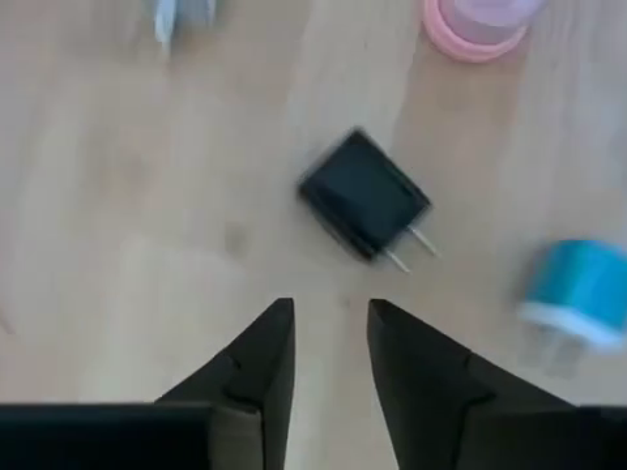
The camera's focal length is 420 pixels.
1. Tell me how far into the scene the black plug adapter near (x=363, y=196) sits, measured from the camera.
16.3 centimeters.
2. the depth at pixel (x=495, y=358)?
17.8 centimeters.
3. Estimate depth: the blue-and-white charger near (x=580, y=290).
15.4 centimeters.
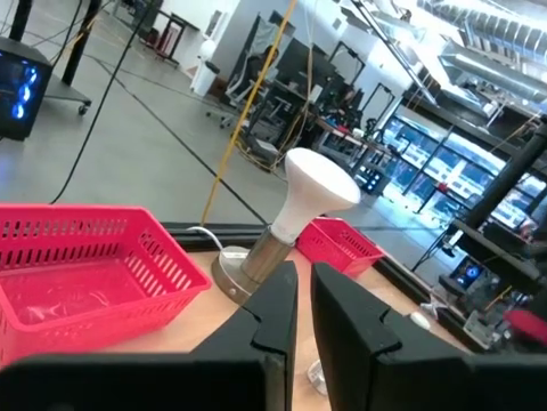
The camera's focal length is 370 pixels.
4. Tell me how far into the scene pixel (x=268, y=90) sits, measured from the camera.
492.5 centimeters.
5. the depth at the white globe near (x=317, y=187)?
36.3 centimeters.
6. Estimate depth: pixel (x=365, y=25).
467.8 centimeters.
